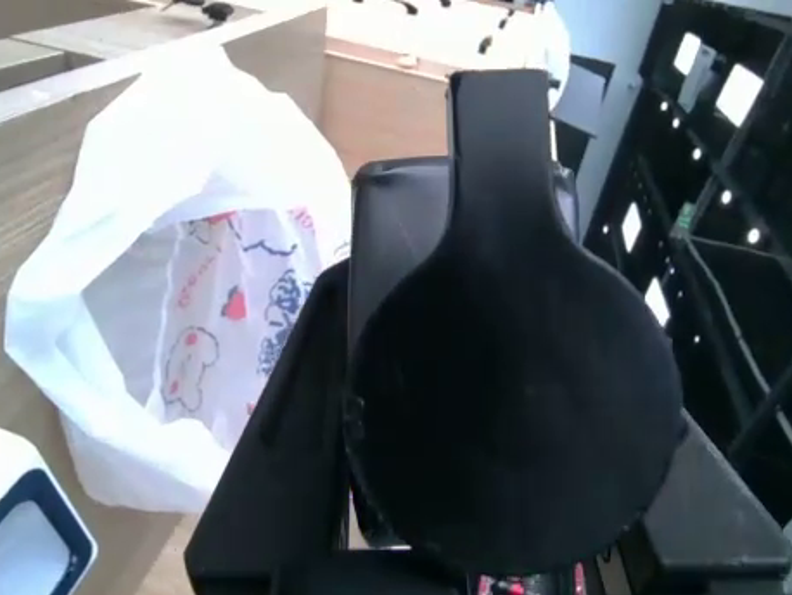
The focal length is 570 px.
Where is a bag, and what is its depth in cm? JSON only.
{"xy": [194, 241], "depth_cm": 47.4}
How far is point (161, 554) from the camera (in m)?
0.60
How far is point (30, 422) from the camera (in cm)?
35.1
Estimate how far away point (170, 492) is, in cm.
39.9
